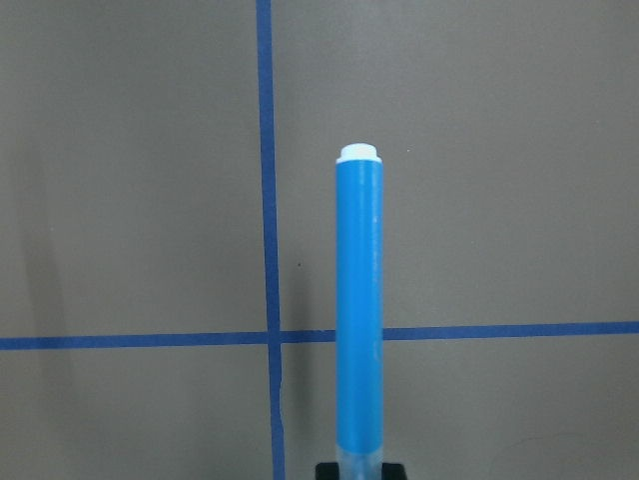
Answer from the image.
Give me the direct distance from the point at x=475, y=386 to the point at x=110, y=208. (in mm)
313 millimeters
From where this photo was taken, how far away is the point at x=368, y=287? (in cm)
13.4 centimeters
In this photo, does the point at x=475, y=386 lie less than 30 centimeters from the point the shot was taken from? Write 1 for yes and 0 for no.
0
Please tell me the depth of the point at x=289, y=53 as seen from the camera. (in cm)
32.2 centimeters
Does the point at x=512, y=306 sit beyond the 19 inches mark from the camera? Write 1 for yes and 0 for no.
0
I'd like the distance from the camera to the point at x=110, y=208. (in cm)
33.9 centimeters
